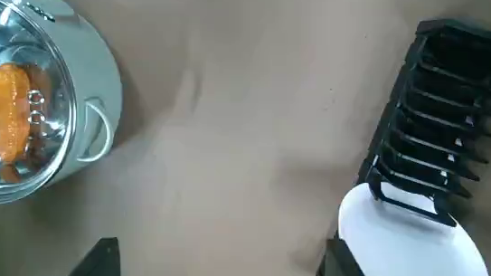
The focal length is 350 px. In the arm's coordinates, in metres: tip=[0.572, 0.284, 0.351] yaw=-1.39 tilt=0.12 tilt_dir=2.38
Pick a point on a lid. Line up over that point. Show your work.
Lid: pixel (13, 85)
Where the gripper would land: (262, 112)
Offset right in the picture ~ -0.307 m
Offset up in the picture ~ 0.045 m
Picture right, in the arm's axes = (cos(yaw), sin(yaw)) = (cos(-1.39), sin(-1.39)) = (0.180, -0.984)
Picture up, in the arm's axes = (-sin(yaw), cos(yaw)) = (0.984, 0.180)
Move = offset right * picture right + offset up * picture up = -0.307 * (0.180, -0.984) + 0.045 * (0.984, 0.180) = (-0.011, 0.310) m
Goal = tip + move = (0.572, 0.284) + (-0.011, 0.310) = (0.561, 0.594) m
Length of the move = sqrt((-0.011)**2 + 0.310**2) = 0.310 m
Lined up before the move (within 0.02 m)? 0.310 >= 0.02, so no
